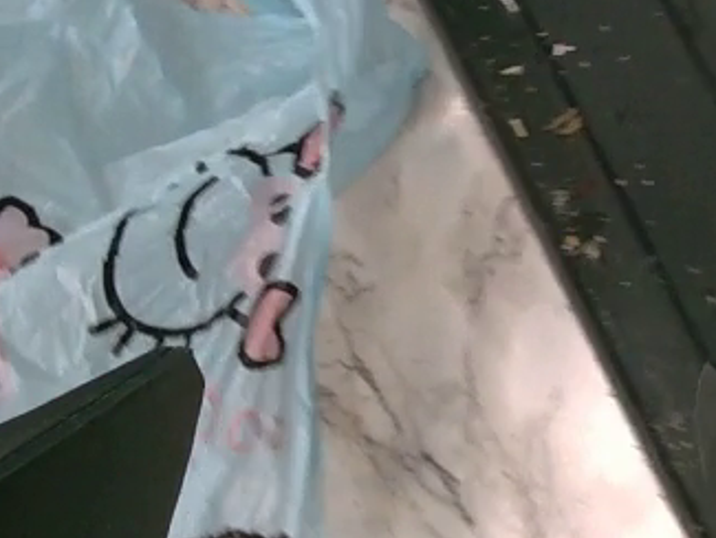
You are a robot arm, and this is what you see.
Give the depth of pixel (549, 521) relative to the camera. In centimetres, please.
28.4 centimetres

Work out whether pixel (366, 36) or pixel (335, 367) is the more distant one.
Pixel (335, 367)

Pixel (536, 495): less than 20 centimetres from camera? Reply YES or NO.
NO

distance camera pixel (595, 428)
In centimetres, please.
27.6 centimetres

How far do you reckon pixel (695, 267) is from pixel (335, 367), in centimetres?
13.2 centimetres

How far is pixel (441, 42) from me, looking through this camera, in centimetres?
30.0 centimetres

